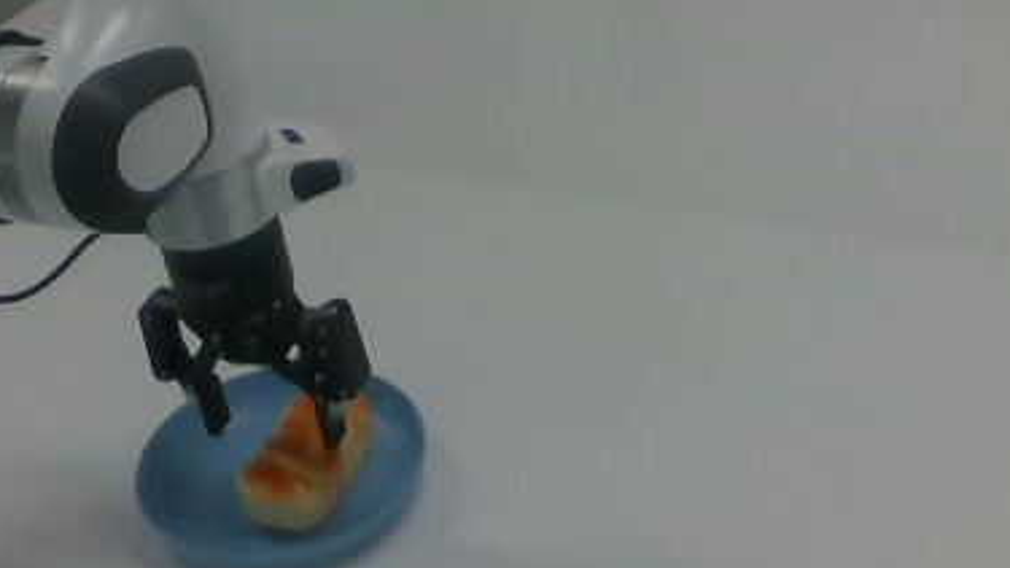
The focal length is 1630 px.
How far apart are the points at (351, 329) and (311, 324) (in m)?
0.026
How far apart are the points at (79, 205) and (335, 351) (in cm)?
21.8
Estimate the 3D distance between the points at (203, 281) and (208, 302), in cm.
1.5
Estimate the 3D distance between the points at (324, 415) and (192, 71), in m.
0.260
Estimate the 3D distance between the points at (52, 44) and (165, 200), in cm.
12.4
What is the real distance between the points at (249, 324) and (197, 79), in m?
0.187
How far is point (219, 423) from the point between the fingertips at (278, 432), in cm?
4.3
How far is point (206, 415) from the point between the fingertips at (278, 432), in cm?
4.9
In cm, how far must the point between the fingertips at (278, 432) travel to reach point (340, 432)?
5.3
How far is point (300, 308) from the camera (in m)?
1.011
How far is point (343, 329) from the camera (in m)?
1.002
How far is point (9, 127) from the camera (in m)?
0.835
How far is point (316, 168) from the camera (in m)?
0.966
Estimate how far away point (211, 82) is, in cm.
90.6
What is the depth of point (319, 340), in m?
0.998
